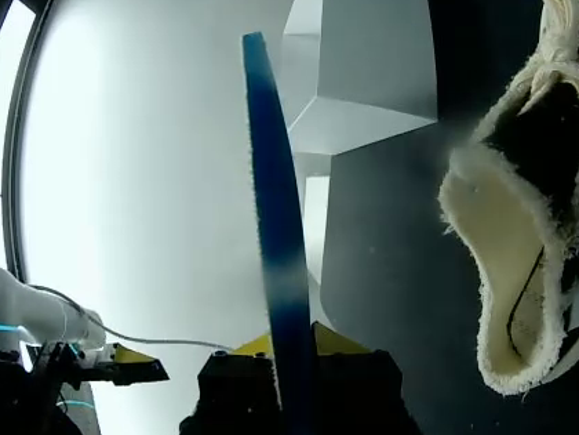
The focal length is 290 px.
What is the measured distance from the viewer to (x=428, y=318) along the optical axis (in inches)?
11.15

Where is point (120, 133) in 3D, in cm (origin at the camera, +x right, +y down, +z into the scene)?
(-90.7, -45.0, 132.7)

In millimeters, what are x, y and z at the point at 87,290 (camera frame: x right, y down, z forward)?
(-1211, 425, 1394)

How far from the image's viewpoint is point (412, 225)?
13.01 inches

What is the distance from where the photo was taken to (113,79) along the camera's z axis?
1265 mm

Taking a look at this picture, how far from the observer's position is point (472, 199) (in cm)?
12.9

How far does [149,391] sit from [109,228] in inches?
40.69

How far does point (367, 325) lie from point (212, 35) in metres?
1.51

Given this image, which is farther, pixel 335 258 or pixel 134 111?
pixel 134 111

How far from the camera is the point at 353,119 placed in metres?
0.33

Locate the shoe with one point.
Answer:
[563, 198]

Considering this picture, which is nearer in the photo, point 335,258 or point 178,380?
point 335,258

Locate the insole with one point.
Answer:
(277, 294)

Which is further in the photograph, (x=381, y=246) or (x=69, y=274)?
(x=69, y=274)

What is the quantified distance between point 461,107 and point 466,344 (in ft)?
0.76

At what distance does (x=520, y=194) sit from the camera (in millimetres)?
73

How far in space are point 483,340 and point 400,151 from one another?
0.894 ft

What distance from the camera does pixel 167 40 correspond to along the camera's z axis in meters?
1.26

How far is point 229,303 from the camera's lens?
156.1cm
